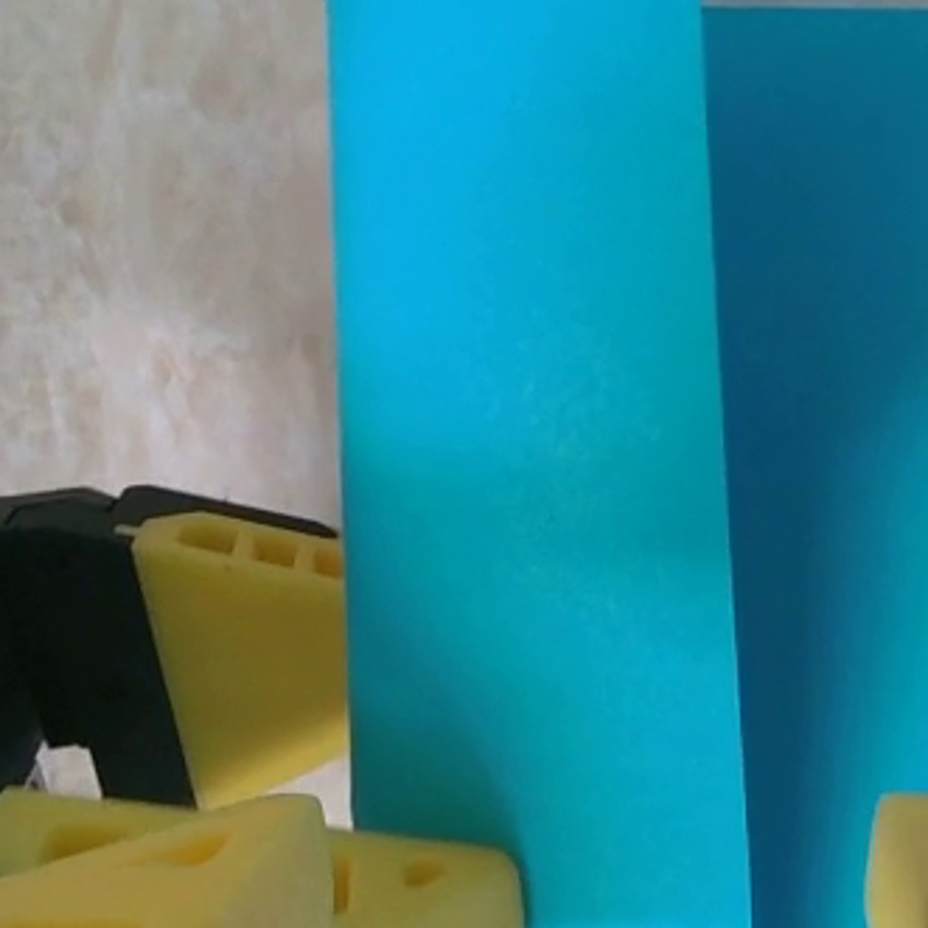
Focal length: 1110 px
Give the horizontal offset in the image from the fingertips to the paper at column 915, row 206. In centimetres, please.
right 3.4 centimetres
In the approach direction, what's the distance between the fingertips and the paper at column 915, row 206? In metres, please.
0.049 metres
